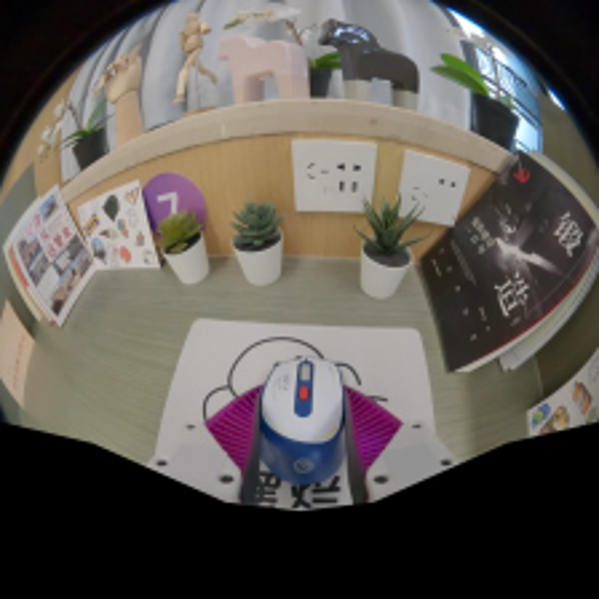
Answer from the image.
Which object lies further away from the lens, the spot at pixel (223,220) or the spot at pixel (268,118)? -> the spot at pixel (223,220)
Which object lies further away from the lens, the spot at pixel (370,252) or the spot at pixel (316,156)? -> the spot at pixel (370,252)
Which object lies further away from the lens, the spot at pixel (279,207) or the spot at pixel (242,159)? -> the spot at pixel (279,207)
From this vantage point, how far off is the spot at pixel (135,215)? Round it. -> 27 centimetres
